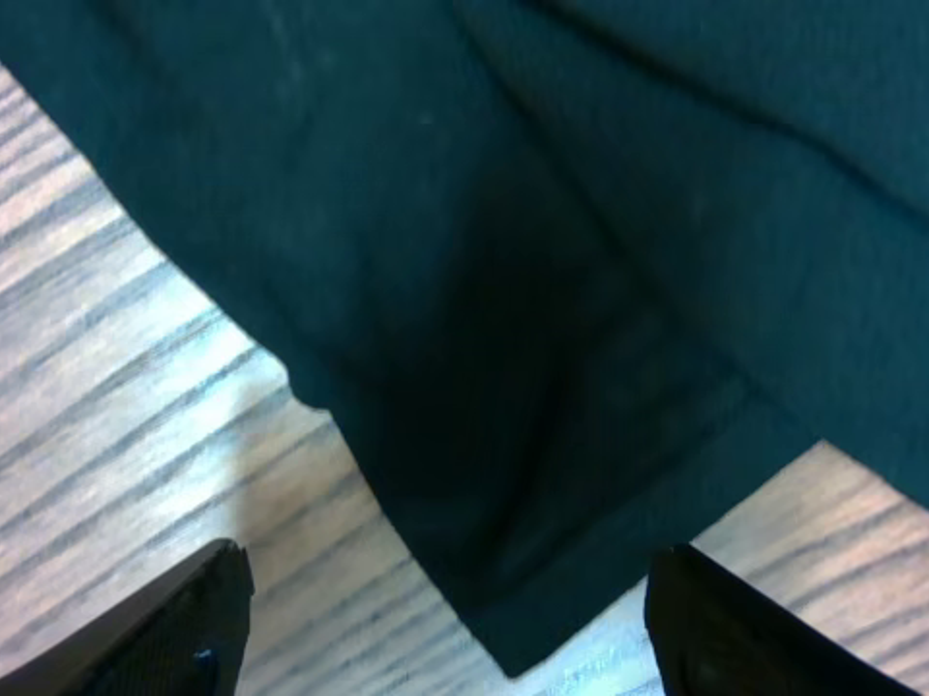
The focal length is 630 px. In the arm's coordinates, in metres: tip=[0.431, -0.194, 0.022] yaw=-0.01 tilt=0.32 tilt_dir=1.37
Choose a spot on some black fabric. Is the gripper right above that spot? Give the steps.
Black fabric: at (631, 240)
Where the gripper would land: (438, 512)
Offset right in the image ≈ 0.033 m
Offset up in the image ≈ 0.051 m
Image right, in the arm's axes = (cos(yaw), sin(yaw)) = (cos(-0.01), sin(-0.01)) = (1.000, -0.010)
Image up, in the arm's axes = (-sin(yaw), cos(yaw)) = (0.010, 1.000)
Move = offset right × image right + offset up × image up = 0.033 × (1.000, -0.010) + 0.051 × (0.010, 1.000) = (0.034, 0.051) m
Goal = tip + move = (0.431, -0.194) + (0.034, 0.051) = (0.465, -0.143) m
Length of the move = √(0.034² + 0.051²) = 0.061 m
Lined up (within 0.02 m)? 0.061 ≥ 0.02, so no
